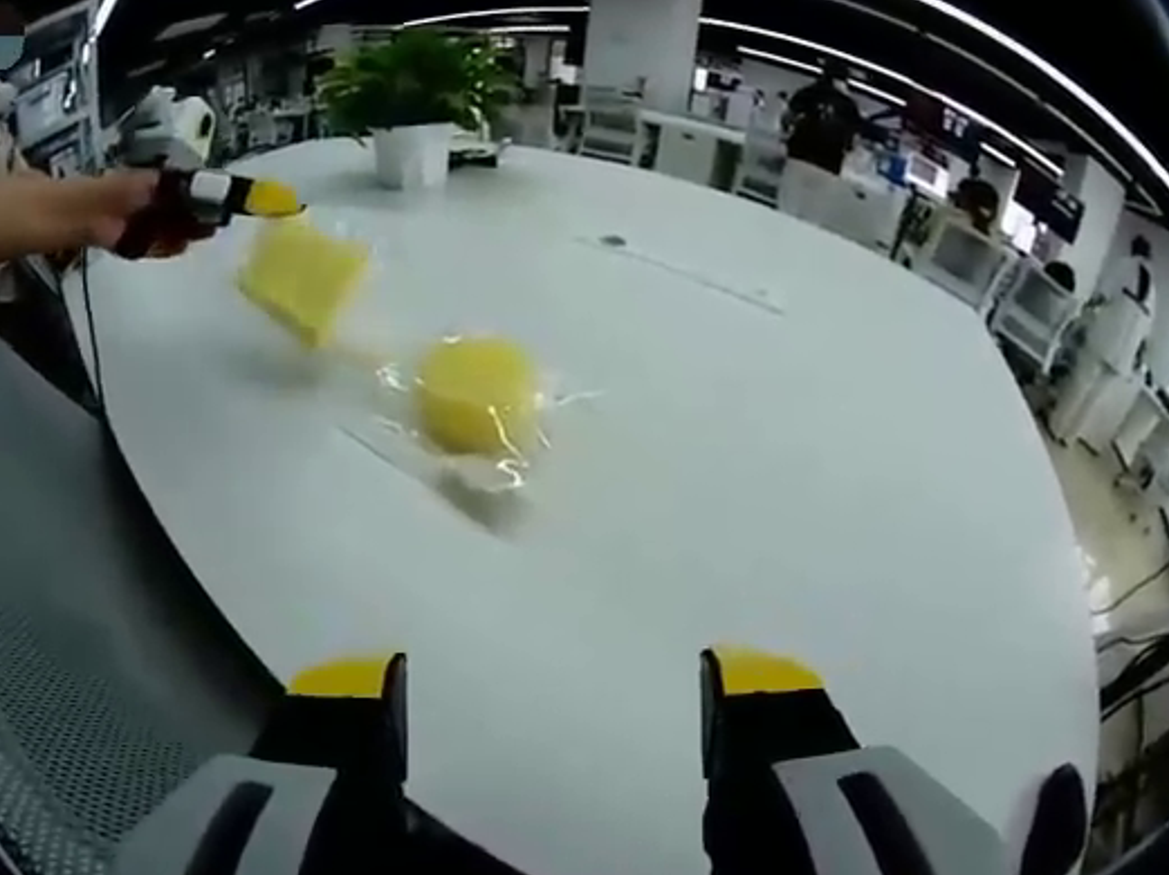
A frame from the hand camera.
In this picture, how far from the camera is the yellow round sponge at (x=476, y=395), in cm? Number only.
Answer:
28.0
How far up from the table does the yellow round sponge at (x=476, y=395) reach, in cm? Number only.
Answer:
4.0
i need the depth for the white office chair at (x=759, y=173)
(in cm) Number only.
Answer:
248.9
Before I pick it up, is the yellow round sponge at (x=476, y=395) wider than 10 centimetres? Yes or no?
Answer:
no
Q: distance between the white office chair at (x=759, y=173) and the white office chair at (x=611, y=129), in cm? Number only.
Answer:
107.5
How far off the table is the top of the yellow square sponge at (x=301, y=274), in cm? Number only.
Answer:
10.9
